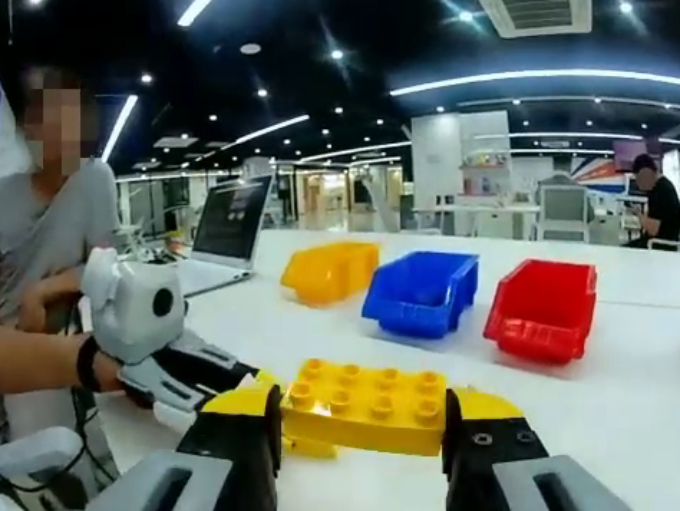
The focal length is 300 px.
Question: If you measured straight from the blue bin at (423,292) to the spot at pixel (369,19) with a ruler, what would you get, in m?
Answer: Roughly 2.939 metres.

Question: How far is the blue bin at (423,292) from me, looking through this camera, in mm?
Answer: Roughly 479 millimetres.

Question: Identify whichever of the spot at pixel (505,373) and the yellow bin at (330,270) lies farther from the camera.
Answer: The yellow bin at (330,270).

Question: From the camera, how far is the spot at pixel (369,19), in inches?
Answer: Roughly 88.8 inches.

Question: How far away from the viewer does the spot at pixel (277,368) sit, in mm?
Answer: Roughly 314 millimetres.

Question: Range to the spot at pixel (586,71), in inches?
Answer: Roughly 89.7 inches.

